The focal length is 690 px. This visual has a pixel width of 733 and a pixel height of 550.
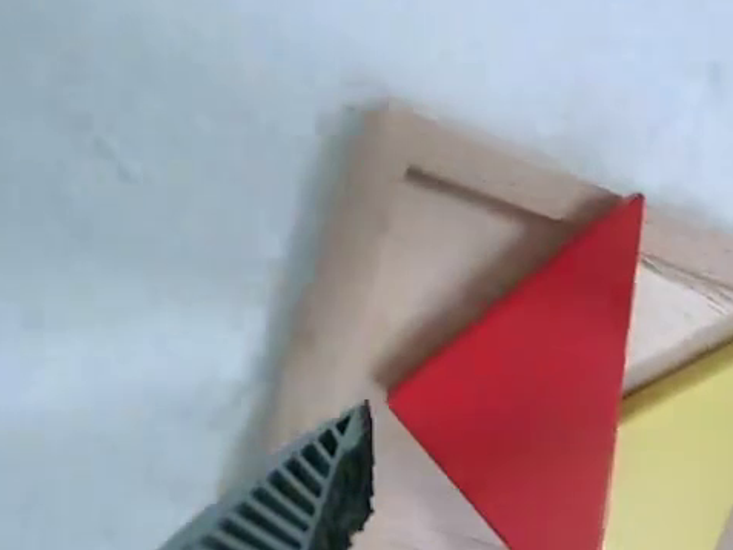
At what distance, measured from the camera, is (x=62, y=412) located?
148 mm

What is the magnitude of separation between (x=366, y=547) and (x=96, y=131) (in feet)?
0.35

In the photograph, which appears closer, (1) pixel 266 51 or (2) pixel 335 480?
(2) pixel 335 480

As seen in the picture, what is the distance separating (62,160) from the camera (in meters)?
0.14

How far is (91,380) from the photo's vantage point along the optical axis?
14.9 centimetres

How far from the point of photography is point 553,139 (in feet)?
0.52

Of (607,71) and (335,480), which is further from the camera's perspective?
(607,71)

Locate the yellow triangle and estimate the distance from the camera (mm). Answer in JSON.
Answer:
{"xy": [690, 478], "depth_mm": 165}

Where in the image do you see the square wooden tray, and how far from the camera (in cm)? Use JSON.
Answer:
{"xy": [537, 175], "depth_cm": 15.3}

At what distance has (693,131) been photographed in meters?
0.16

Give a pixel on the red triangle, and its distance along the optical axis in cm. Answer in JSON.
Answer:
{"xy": [537, 417], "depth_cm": 14.8}

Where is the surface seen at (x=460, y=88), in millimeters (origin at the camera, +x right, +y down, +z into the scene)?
(21, -41, 153)

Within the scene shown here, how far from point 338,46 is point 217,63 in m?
0.03

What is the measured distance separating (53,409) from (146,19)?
0.267 ft

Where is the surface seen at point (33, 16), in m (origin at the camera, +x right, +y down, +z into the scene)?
(-0.063, -0.049, 0.140)

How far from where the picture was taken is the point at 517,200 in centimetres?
15.3

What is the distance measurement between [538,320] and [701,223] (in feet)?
0.16

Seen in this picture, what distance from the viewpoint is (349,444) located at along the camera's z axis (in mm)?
110

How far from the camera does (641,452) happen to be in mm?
162
